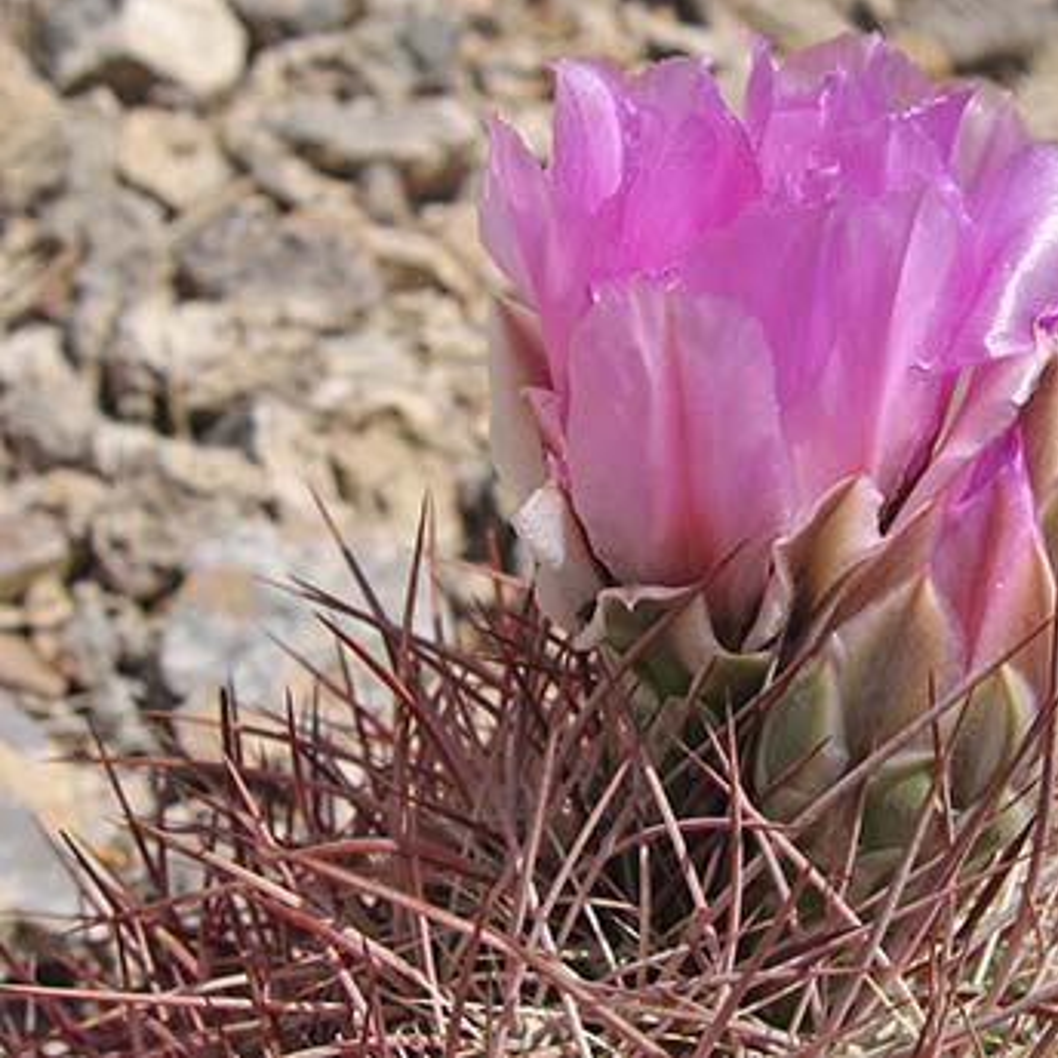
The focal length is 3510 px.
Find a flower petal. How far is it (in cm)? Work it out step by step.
Position in the image: (847, 324)
Edges: (822, 207), (887, 493)
Apparent span = √((887 − 822)² + (493 − 207)²) = 293 px
True span ≈ 2.2 cm
Depth = focal length × true span ÷ apparent span = 3510 × 2.2 ÷ 293 = 26.4 cm
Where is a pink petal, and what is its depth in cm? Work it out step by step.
Position in the image: (675, 441)
Edges: (644, 284), (733, 622)
Apparent span = √((733 − 644)² + (622 − 284)²) = 350 px
True span ≈ 2.6 cm
Depth = focal length × true span ÷ apparent span = 3510 × 2.6 ÷ 350 = 26.1 cm
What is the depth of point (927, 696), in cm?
26.9
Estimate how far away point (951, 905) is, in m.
0.274
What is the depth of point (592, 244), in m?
0.268
